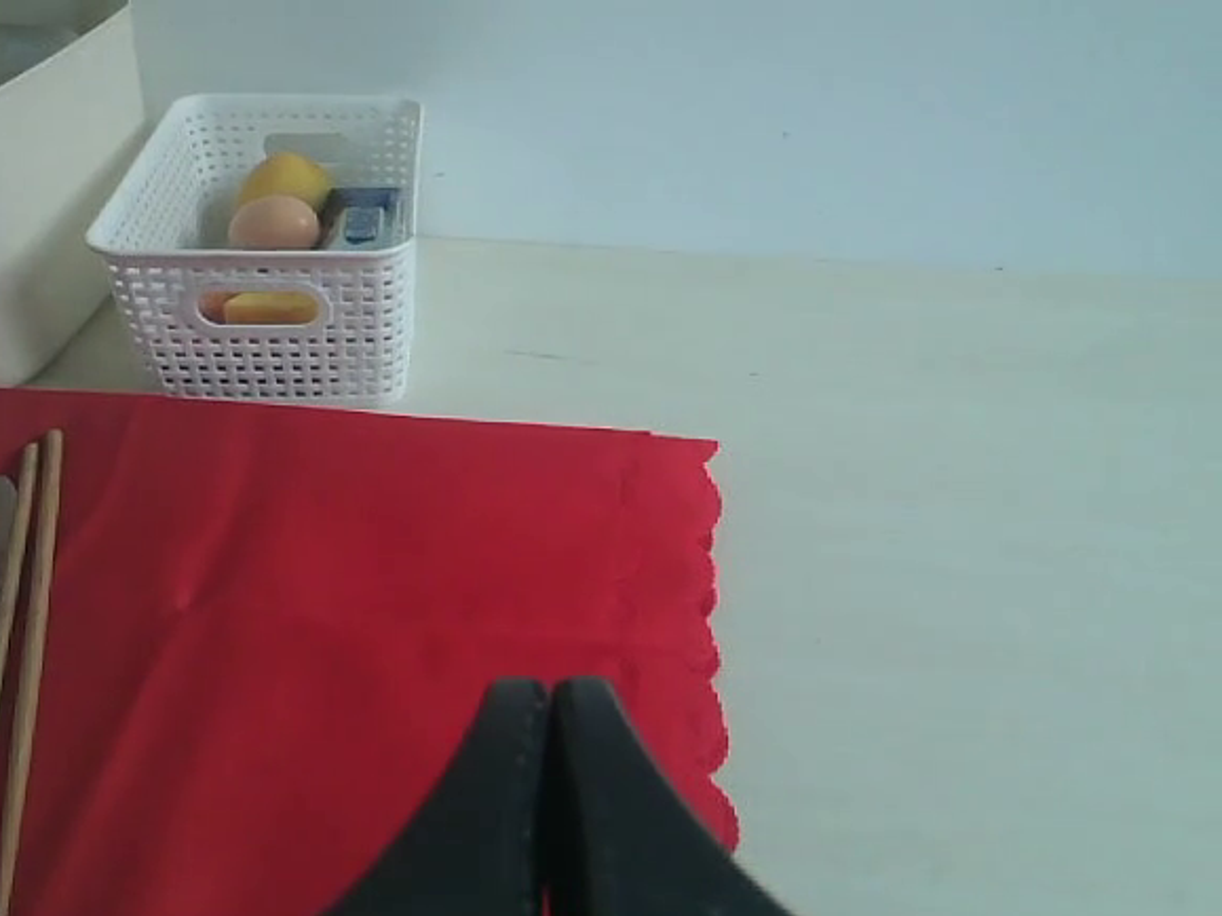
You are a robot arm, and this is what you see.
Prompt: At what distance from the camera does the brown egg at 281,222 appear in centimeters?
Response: 57.7 cm.

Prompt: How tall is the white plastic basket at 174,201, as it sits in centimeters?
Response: 8.7 cm.

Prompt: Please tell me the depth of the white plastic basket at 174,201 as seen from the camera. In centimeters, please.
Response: 59.4 cm.

